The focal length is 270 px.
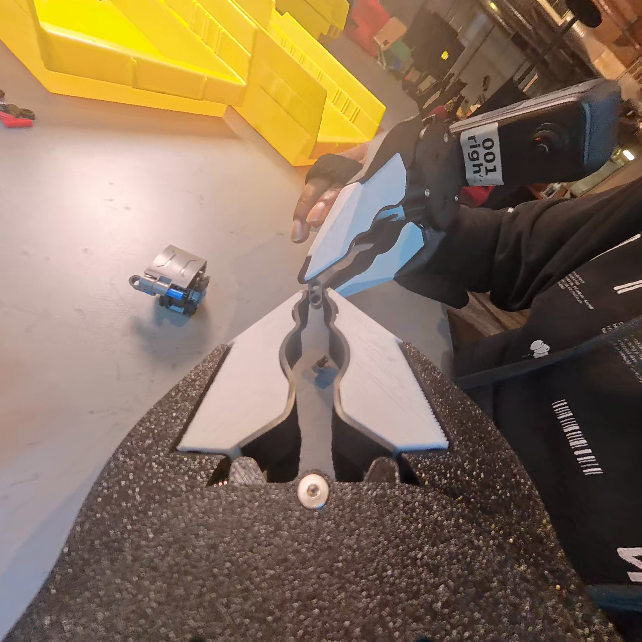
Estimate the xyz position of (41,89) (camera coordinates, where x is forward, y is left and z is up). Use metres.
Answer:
(0.229, 0.237, 0.197)

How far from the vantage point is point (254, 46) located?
328mm

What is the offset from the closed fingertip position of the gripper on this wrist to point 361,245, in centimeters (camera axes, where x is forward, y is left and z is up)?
(5.2, -3.1, 4.3)

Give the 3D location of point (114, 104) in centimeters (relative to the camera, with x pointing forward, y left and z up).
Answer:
(26.6, 20.4, 21.4)

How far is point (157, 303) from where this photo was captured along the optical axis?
0.591 feet

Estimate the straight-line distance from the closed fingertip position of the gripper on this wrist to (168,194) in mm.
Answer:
188

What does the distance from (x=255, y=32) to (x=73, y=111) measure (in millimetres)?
214

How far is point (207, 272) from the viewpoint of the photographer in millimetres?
215

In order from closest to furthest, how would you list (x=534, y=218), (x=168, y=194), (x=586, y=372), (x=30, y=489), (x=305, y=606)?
(x=305, y=606)
(x=30, y=489)
(x=586, y=372)
(x=168, y=194)
(x=534, y=218)

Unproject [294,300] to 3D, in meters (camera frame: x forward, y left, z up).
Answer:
(0.122, 0.012, 0.009)

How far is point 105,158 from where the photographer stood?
224mm

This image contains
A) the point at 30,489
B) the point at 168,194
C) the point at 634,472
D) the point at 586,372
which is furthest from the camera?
the point at 168,194

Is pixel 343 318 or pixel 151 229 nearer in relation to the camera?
pixel 343 318

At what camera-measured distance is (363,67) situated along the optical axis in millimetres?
1686

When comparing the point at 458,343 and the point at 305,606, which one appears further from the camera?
the point at 458,343

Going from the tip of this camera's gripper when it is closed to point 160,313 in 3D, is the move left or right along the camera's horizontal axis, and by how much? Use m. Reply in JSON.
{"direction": "left", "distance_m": 0.106}

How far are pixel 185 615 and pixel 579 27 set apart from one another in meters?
6.644

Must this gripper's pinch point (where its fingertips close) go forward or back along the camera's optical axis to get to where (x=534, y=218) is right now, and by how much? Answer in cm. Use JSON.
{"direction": "forward", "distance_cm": 18.3}

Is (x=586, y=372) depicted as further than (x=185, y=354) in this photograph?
Yes

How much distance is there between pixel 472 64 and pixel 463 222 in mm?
5865

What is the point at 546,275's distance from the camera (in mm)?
311

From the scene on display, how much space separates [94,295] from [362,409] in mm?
177

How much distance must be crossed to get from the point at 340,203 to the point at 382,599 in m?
0.159

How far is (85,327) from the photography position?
15.1 cm

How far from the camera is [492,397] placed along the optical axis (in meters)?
0.241

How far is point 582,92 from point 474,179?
7.3 centimetres

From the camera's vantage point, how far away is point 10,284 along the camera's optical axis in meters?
0.145
